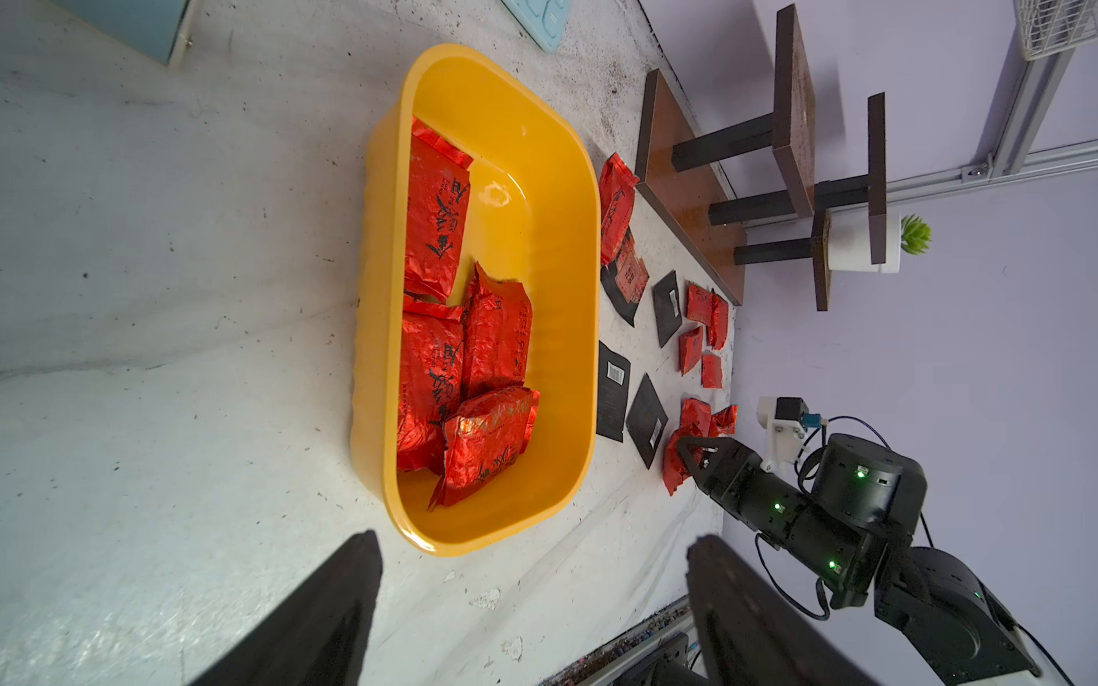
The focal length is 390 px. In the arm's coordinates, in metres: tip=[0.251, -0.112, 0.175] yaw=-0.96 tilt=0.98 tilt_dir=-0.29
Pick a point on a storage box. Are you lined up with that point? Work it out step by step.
Storage box: at (559, 248)
Spot straight below the gripper: (303, 461)
Offset right in the picture: about 0.161 m
Offset up in the picture: about 0.131 m
Picture right, in the arm's axes = (cos(yaw), sin(yaw)) = (cos(-0.96), sin(-0.96)) = (0.574, -0.819)
Picture up, in the arm's axes = (-sin(yaw), cos(yaw)) = (0.819, 0.574)
Move = offset right * picture right + offset up * picture up = 0.161 * (0.574, -0.819) + 0.131 * (0.819, 0.574) = (0.200, -0.057) m
Target = tip + move = (0.251, -0.112) + (0.200, -0.057) = (0.451, -0.169) m
Distance to move = sqrt(0.200^2 + (-0.057)^2) = 0.208 m
Lined up (within 0.02 m)? 0.208 >= 0.02, so no
